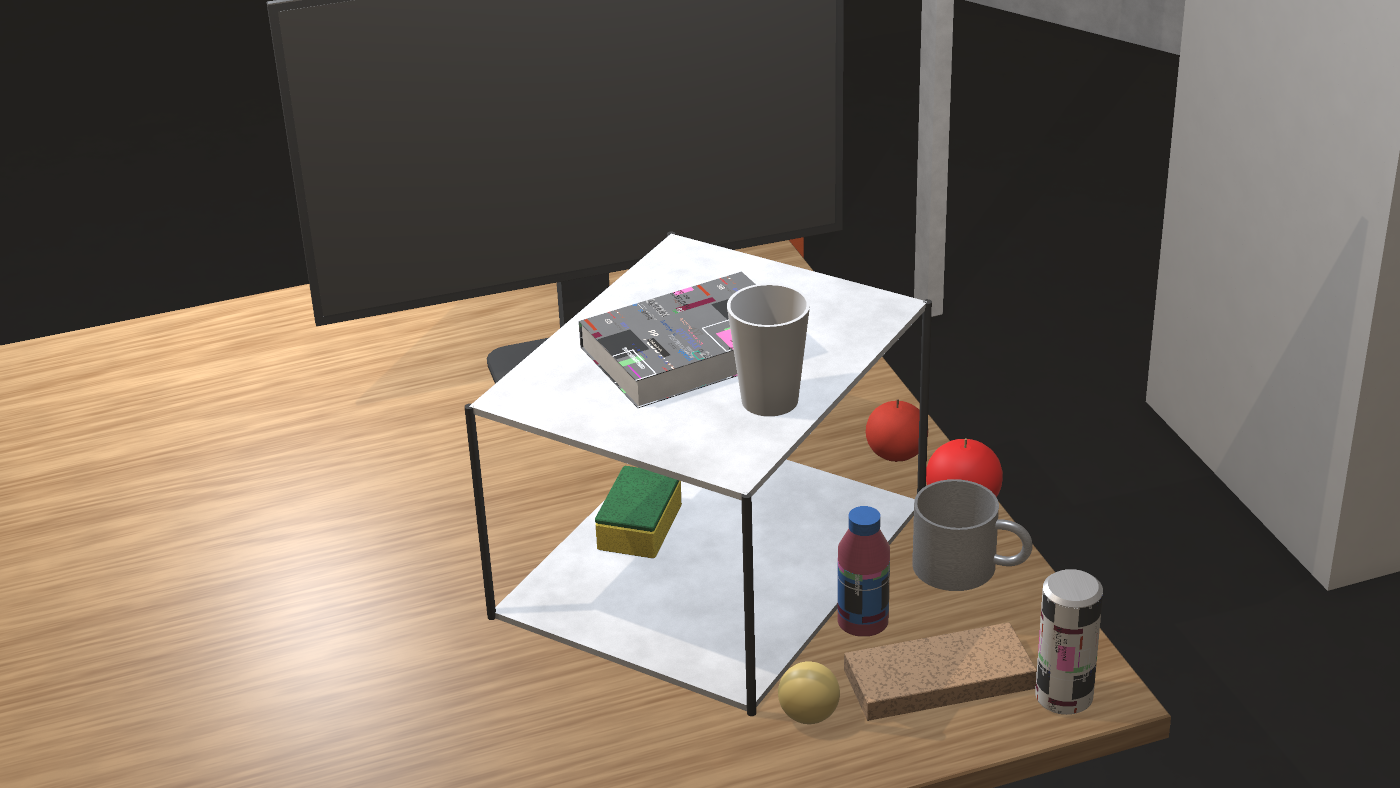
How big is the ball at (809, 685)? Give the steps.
Actual span ≈ 5.5 cm
Endpoints: (809, 662), (809, 723)
Span in pixels = 723 - 662 = 61 px
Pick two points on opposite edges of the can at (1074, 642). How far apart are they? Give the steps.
Actual span ≈ 5.2 cm
Endpoints: (1039, 639), (1097, 644)
Span in pixels = √((1097 - 1039)² + (644 - 639)²) = 58 px
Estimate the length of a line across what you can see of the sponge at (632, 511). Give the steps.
Actual span ≈ 7.3 cm
Endpoints: (605, 499), (669, 529)
Span in pixels = √((669 - 605)² + (529 - 499)²) = 71 px
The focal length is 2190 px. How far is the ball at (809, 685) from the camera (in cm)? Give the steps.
Depth = focal length × actual span / span in pixels = 2190 × 5.5 / 61 = 197.5 cm
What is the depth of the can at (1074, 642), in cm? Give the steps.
Depth = focal length × actual span / span in pixels = 2190 × 5.2 / 58 = 196.3 cm
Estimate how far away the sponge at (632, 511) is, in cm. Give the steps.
Depth = focal length × actual span / span in pixels = 2190 × 7.3 / 71 = 225.2 cm
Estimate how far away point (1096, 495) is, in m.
3.678
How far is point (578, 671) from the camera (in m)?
2.079
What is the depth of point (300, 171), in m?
2.255
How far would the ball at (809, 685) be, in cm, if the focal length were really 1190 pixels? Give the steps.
Depth = focal length × actual span / span in pixels = 1190 × 5.5 / 61 = 107.3 cm
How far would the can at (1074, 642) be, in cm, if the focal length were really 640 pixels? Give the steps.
Depth = focal length × actual span / span in pixels = 640 × 5.2 / 58 = 57.4 cm
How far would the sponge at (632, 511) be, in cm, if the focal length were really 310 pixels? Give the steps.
Depth = focal length × actual span / span in pixels = 310 × 7.3 / 71 = 31.9 cm
